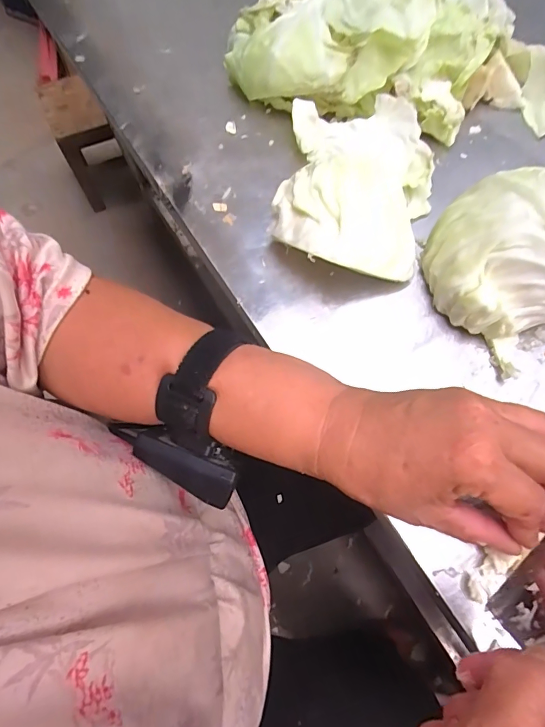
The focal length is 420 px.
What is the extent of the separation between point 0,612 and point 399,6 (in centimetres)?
46.1

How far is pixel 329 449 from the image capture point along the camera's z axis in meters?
0.225

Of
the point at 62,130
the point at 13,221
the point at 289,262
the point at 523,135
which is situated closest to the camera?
the point at 13,221

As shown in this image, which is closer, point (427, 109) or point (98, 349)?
point (98, 349)

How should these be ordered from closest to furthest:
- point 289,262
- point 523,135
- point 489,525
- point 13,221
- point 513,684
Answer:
point 513,684, point 489,525, point 13,221, point 289,262, point 523,135

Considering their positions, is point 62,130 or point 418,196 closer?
point 418,196

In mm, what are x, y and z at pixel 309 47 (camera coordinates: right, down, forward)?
(29, -243, 321)

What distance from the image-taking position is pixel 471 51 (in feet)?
1.168

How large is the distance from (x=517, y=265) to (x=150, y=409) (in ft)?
0.784

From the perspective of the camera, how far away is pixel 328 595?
0.934m

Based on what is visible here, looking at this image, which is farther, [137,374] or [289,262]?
[289,262]

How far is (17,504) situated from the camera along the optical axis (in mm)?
178

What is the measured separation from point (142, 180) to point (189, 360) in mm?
1010

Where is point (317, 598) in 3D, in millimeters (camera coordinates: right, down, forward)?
(101, 524, 933)

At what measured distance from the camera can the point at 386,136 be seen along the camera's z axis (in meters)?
0.331

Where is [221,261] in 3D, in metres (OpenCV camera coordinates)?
(-0.038, -0.076, 0.310)

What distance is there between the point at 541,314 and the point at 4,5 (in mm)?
2375

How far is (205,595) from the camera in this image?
29.8 centimetres

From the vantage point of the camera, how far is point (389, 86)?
33.6 centimetres

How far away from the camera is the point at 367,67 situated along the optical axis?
1.069ft

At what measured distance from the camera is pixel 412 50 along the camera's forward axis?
335 mm

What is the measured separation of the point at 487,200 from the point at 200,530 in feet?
0.975

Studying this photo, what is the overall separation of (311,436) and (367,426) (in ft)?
0.100
